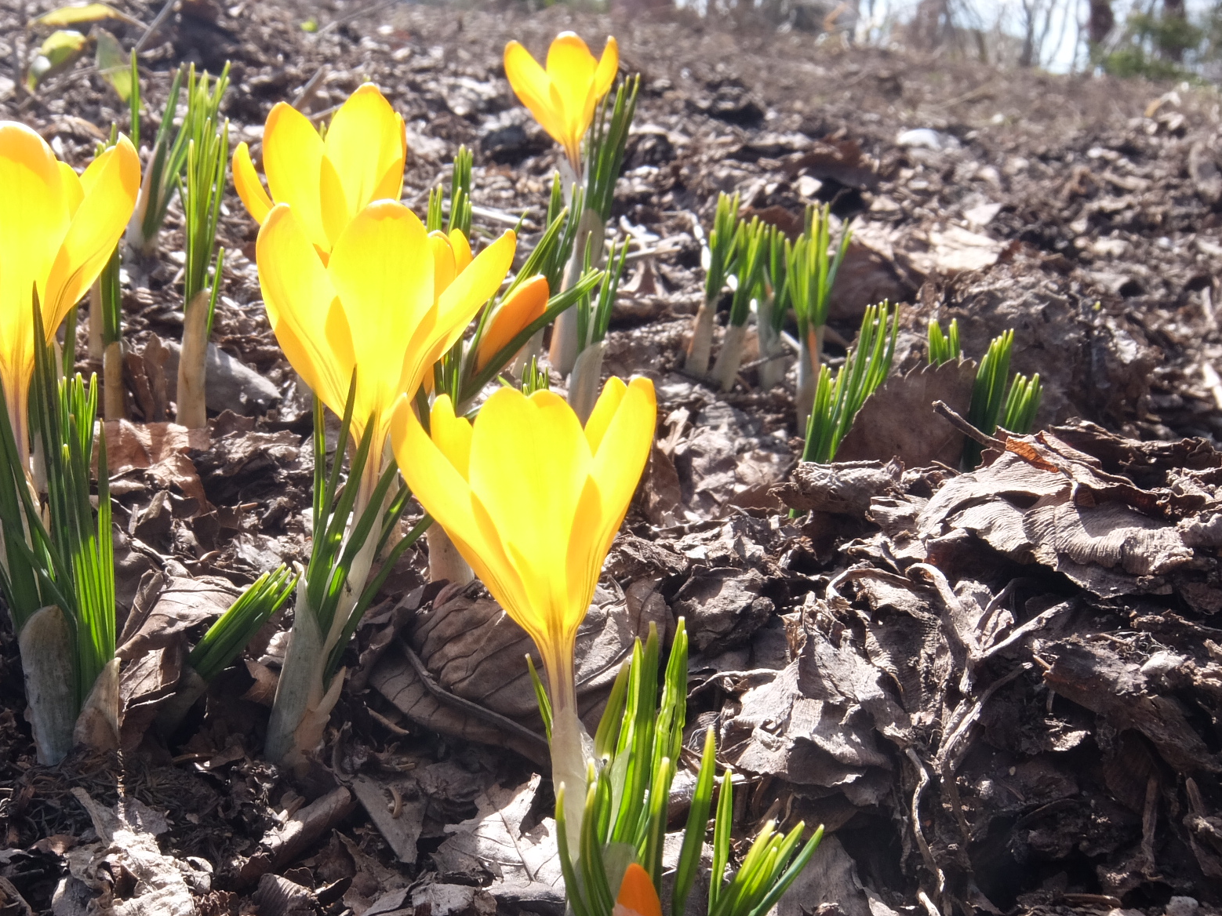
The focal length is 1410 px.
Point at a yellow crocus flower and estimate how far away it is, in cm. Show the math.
Location: (533, 517)
Edge pixels: (514, 388), (576, 834)
Apparent span = sqrt((576 - 514)^2 + (834 - 388)^2) = 450 px
Physical span ≈ 7.1 cm
Depth = focal length * physical span / apparent span = 1410 * 7.1 / 450 = 22.2 cm
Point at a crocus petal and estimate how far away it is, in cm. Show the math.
Location: (530, 483)
Edge pixels: (518, 391), (543, 623)
Apparent span = sqrt((543 - 518)^2 + (623 - 391)^2) = 233 px
Physical span ≈ 3.6 cm
Depth = focal length * physical span / apparent span = 1410 * 3.6 / 233 = 21.8 cm
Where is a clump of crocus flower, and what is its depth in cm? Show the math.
Location: (361, 380)
Edge pixels: (294, 761), (390, 201)
Apparent span = sqrt((390 - 294)^2 + (761 - 201)^2) = 568 px
Physical span ≈ 10.0 cm
Depth = focal length * physical span / apparent span = 1410 * 10.0 / 568 = 24.8 cm
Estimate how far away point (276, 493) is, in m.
0.397
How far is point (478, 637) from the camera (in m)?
0.315
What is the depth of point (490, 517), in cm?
22.0
